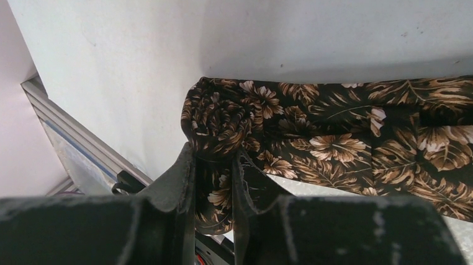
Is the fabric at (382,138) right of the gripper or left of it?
right
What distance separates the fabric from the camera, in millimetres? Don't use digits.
ninety-nine millimetres
